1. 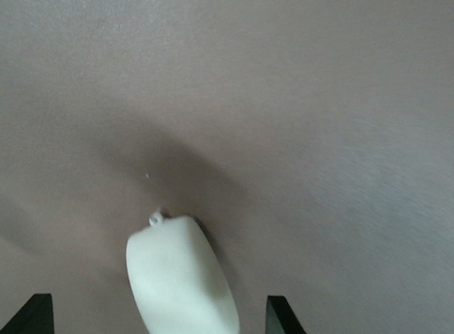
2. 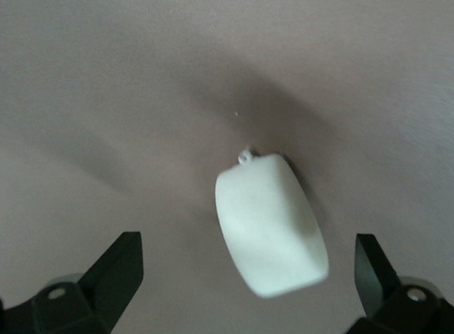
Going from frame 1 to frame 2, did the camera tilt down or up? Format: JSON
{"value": "down"}

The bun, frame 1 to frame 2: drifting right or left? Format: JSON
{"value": "right"}

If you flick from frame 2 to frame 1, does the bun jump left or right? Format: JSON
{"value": "left"}

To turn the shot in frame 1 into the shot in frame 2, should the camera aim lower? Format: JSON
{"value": "yes"}

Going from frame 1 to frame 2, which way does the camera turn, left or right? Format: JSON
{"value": "left"}

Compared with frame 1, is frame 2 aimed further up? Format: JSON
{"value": "no"}

